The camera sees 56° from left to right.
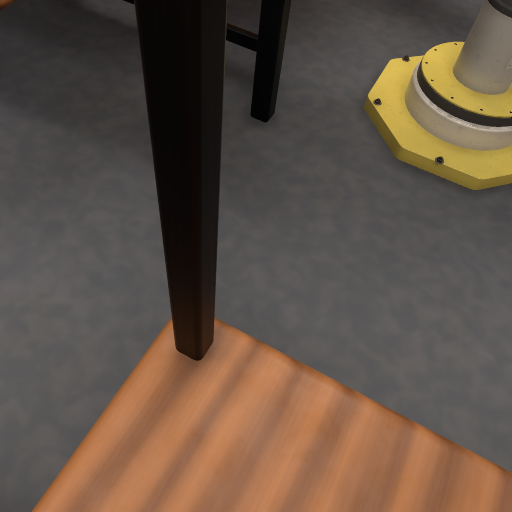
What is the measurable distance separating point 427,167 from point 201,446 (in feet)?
3.82

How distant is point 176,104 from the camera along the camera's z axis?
8.38 inches

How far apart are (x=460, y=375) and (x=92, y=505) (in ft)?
2.82

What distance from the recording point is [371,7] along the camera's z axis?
1864 millimetres

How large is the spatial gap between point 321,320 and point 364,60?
1.04 metres

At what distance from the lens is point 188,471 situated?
39.6 centimetres

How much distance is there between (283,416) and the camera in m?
0.43

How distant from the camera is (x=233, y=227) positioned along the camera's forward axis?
1.19 meters

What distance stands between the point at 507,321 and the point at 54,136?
1251 mm

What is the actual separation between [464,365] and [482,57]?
813 millimetres

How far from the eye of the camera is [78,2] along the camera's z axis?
5.571ft

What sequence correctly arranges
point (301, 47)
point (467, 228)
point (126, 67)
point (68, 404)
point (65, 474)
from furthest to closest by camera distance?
point (301, 47) > point (126, 67) > point (467, 228) > point (68, 404) > point (65, 474)

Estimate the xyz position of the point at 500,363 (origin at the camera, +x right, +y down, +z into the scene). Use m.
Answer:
(0.535, 0.235, 1.044)

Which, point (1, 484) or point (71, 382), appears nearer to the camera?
point (1, 484)

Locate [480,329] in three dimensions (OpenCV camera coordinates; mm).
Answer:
(512, 167, 1088)

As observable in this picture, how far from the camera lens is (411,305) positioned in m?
1.11

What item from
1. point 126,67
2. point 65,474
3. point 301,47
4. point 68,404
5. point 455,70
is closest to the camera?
point 65,474

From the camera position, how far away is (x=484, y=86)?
1.32 meters

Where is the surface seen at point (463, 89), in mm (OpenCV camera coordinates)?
(581, -466, 1336)

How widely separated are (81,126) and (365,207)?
820 millimetres

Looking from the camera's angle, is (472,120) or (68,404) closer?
(68,404)

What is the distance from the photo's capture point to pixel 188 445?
0.41 meters

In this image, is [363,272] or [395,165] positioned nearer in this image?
[363,272]
